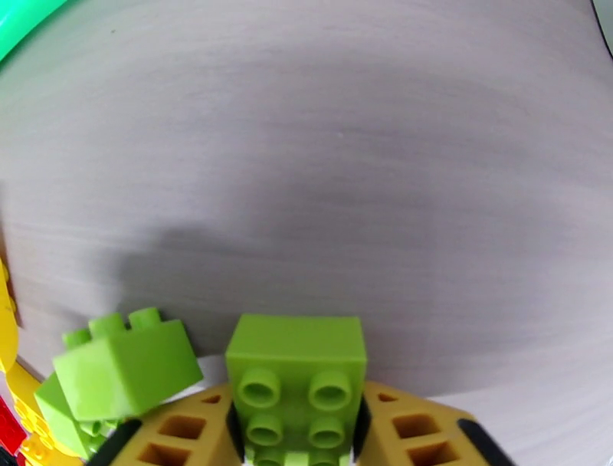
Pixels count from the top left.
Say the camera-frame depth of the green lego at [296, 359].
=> 2.6 inches
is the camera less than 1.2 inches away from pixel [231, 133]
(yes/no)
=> no
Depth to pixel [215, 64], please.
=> 2.5 inches
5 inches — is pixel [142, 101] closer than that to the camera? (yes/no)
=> yes
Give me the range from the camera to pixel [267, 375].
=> 2.6 inches
